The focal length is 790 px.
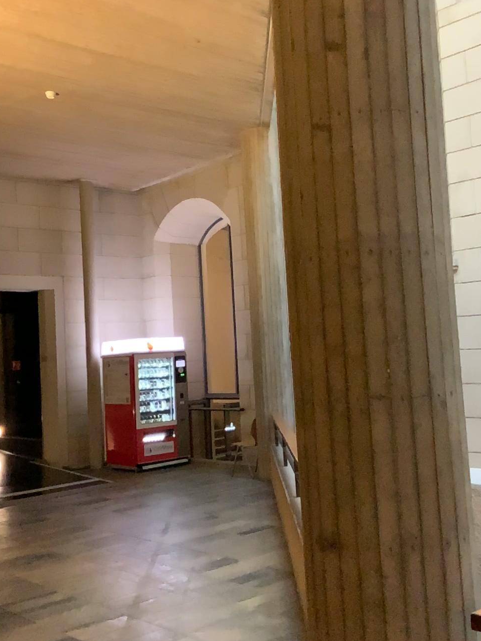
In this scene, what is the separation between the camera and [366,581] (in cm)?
232

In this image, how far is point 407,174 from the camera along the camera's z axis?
92.8 inches

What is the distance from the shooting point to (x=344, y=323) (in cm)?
235

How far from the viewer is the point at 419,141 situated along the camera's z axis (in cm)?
238

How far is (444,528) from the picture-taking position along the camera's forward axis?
2.34 meters

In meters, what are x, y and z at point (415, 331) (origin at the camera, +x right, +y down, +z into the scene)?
(0.52, 0.03, 2.33)

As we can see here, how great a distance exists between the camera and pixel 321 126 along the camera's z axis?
7.90ft

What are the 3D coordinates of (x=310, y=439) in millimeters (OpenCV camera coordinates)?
(215, 364, 2442)

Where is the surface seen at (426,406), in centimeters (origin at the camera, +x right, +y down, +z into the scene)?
(55, 25, 233)

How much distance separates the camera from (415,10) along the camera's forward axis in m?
2.41

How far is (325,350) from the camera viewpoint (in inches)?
94.5

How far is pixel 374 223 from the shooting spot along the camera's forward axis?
2.32 meters
